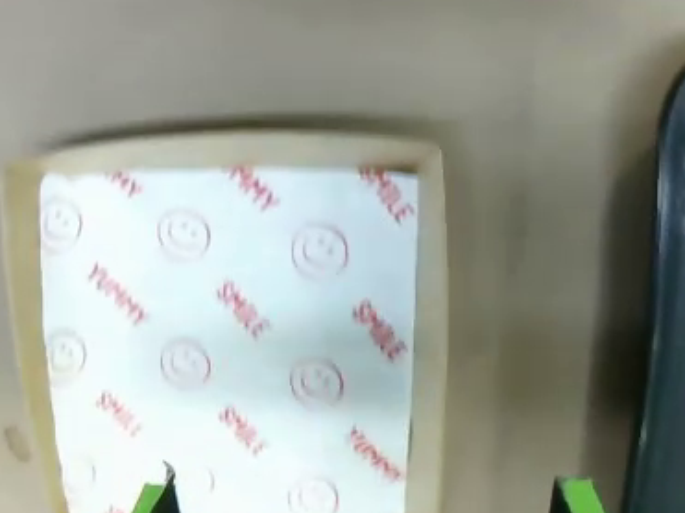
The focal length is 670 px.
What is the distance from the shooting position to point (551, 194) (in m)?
0.20

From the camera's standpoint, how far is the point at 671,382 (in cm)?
19.8

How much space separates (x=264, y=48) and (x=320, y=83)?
2.0 centimetres

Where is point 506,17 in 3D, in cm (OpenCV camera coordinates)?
(4.8, -7.2, 18.7)

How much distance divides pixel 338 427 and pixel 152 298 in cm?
7.5

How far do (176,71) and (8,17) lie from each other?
67 millimetres

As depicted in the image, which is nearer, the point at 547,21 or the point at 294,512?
the point at 547,21

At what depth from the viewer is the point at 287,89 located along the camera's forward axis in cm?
19.8

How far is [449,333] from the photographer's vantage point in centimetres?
20.9

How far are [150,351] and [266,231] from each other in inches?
2.32

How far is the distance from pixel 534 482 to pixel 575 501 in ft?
0.35

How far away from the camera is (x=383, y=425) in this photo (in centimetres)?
21.5

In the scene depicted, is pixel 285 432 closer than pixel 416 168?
No

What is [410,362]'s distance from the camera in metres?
0.21

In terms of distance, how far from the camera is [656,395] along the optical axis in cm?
19.6

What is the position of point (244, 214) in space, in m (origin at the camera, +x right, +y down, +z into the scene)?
(-0.030, -0.013, 0.206)

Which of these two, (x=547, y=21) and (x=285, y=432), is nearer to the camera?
(x=547, y=21)

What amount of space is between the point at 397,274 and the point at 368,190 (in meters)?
0.03

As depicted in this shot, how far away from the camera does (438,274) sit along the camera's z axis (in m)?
0.20

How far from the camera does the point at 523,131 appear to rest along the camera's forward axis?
0.635 feet

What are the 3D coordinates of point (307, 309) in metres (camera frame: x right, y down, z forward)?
(-0.011, 0.016, 0.210)
